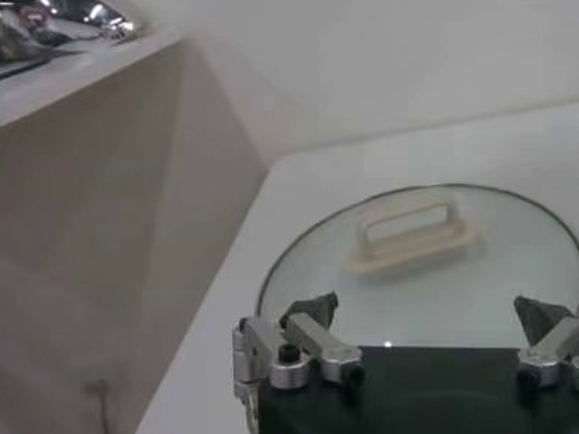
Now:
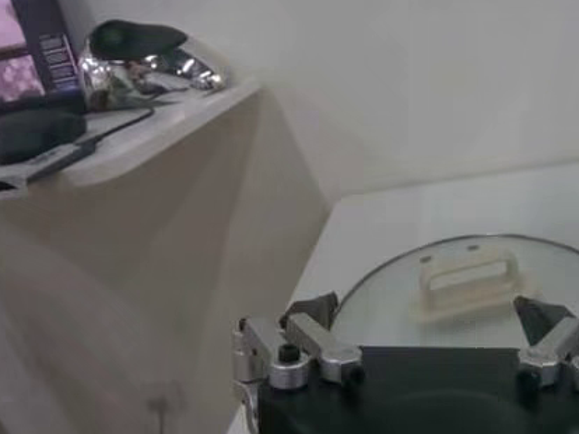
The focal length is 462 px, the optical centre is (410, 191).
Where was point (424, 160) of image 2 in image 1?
[365, 114]
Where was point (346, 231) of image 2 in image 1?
[283, 190]
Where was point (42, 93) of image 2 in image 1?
out of view
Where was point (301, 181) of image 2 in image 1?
[235, 141]
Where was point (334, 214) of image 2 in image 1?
[272, 174]
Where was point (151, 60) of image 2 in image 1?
[49, 4]
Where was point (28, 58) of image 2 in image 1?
out of view
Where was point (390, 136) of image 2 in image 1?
[328, 89]
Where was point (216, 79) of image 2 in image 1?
[128, 26]
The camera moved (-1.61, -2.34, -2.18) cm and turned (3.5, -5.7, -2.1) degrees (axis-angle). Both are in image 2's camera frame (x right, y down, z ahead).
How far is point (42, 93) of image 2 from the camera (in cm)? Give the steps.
In image 1: out of view, so can't triangulate
Estimated depth ≈ 65.0 cm
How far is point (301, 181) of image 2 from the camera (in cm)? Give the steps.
In image 1: (235, 141)
Lens distortion: small
Corrected for the turn = (235, 141) rotated by (-3.5, 5.7, 2.1) degrees = (288, 165)
Disparity in y = 165 - 181 = -16 px
Pixels from centre = 165 - 191 = -26 px
Depth = (focal length · move down - pixels from centre · move ahead) / disparity = (462 · (-2.34) - (-26) · (-2.18)) / (-16) = (-1081.08 - 56.68) / (-16) = -1137.76 / (-16) = 71.1 cm
